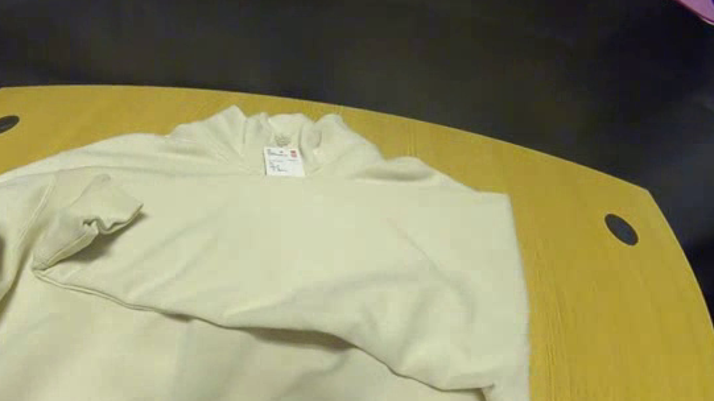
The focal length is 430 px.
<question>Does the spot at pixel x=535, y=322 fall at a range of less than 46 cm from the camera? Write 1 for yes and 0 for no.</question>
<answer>1</answer>
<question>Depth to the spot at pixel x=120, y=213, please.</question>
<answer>31.4 cm</answer>
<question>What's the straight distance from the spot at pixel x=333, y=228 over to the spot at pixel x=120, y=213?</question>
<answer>18.3 cm</answer>
